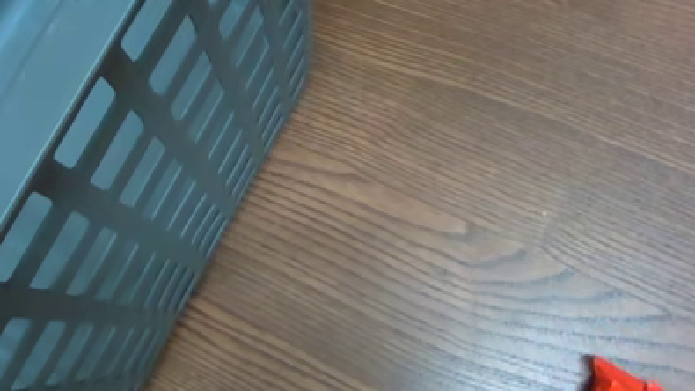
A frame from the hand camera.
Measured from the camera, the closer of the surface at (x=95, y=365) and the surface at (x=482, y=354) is the surface at (x=95, y=365).
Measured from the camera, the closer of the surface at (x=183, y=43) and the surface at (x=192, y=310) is the surface at (x=183, y=43).
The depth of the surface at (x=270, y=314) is 372 mm.
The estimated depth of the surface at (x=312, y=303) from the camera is 373 mm.
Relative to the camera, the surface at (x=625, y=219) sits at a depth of 380 mm.
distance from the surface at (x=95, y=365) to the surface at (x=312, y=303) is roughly 160 mm
